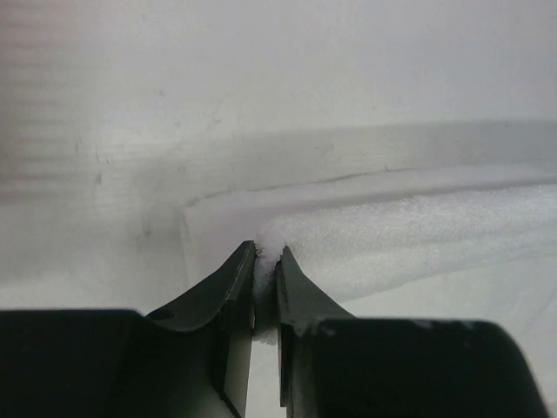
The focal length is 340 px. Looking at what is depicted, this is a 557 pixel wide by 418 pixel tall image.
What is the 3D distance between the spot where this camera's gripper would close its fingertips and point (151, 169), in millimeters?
116

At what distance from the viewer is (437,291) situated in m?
0.306

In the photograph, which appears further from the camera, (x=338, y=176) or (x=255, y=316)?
(x=338, y=176)

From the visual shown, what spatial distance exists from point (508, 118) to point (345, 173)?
18.9cm

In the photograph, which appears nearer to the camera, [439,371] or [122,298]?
[439,371]

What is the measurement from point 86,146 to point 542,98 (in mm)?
414

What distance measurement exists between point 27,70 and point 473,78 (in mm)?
345

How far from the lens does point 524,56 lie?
0.327 metres

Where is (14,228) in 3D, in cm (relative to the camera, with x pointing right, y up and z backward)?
(-15.6, -0.9, -20.1)

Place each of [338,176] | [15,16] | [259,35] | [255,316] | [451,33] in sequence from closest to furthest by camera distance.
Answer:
[255,316]
[15,16]
[259,35]
[338,176]
[451,33]

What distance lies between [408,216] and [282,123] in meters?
0.111

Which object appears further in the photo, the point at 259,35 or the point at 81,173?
the point at 259,35

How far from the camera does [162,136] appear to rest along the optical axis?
224 mm

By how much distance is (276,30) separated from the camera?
243mm

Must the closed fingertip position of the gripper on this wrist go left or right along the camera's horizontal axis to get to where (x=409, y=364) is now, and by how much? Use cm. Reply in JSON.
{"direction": "right", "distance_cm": 1.7}

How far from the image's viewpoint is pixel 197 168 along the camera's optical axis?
234 millimetres

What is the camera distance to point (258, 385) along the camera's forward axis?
262mm

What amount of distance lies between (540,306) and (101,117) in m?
0.449

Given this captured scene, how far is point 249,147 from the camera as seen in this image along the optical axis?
0.802ft

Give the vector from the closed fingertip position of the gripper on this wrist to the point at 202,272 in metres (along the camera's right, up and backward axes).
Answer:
(-0.047, -0.024, -0.089)

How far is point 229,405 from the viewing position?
0.085m

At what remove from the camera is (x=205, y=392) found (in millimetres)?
65

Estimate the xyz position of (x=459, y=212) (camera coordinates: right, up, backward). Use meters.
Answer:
(0.137, 0.000, -0.253)

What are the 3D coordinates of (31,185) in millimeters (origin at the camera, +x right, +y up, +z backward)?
(-146, 16, -202)

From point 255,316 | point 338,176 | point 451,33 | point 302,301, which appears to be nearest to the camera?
point 302,301

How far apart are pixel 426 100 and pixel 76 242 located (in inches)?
11.46

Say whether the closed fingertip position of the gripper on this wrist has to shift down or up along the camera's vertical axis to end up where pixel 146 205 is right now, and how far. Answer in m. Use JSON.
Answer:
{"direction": "up", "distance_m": 0.022}
